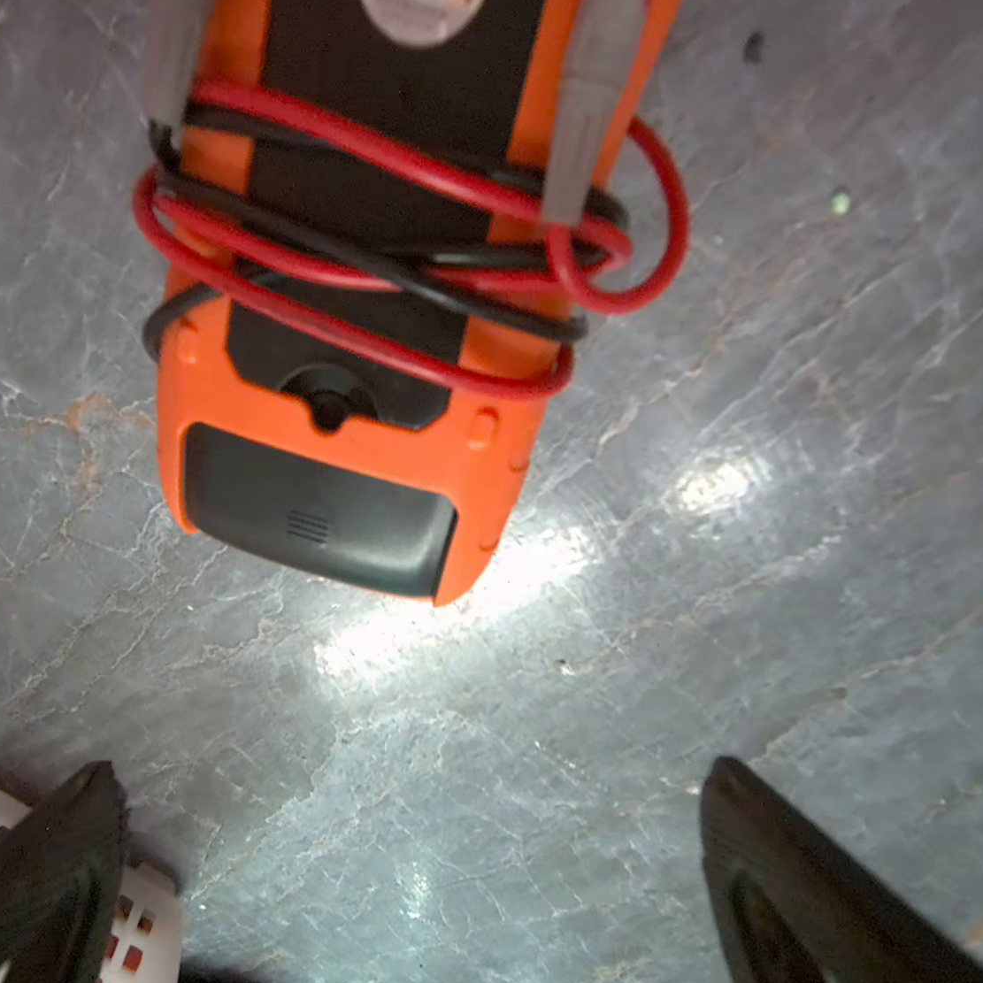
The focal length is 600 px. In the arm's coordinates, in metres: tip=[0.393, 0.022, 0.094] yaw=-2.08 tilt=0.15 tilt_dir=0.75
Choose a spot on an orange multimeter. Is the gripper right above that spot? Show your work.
Orange multimeter: at (364, 307)
Spot straight below the gripper: (448, 523)
Offset right in the picture ≈ -0.013 m
Offset up in the picture ≈ 0.066 m
Picture right, in the arm's axes = (cos(yaw), sin(yaw)) = (cos(-2.08), sin(-2.08)) = (-0.487, -0.873)
Picture up, in the arm's axes = (-sin(yaw), cos(yaw)) = (0.873, -0.487)
Move = offset right × picture right + offset up × picture up = -0.013 × (-0.487, -0.873) + 0.066 × (0.873, -0.487) = (0.064, -0.021) m
Target = tip + move = (0.393, 0.022) + (0.064, -0.021) = (0.457, 0.001) m
Distance to move = √(0.064² + (-0.021)²) = 0.067 m
Lined up (within 0.02 m)? 0.067 ≥ 0.02, so no
